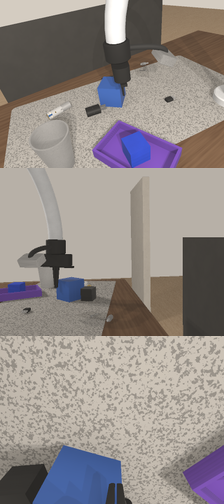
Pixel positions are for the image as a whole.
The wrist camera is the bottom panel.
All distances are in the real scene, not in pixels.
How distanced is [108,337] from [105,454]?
0.110 m

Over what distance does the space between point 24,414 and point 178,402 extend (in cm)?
14.3

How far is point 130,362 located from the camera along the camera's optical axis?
11.7 centimetres

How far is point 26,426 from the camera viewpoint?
14.5 cm

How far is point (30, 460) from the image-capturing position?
0.535 feet

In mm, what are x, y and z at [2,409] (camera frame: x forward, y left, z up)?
(137, 102, 9)

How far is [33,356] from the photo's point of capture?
0.117 m

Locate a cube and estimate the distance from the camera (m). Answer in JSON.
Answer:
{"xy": [74, 495], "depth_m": 0.109}

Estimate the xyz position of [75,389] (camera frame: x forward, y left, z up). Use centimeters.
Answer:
(12.8, 3.1, 2.6)

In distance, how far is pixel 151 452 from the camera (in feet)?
0.509

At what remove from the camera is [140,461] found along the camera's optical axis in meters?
0.161

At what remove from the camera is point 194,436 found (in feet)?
0.478

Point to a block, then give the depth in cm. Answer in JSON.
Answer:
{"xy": [17, 492], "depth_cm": 13.3}

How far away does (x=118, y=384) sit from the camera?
12.5cm
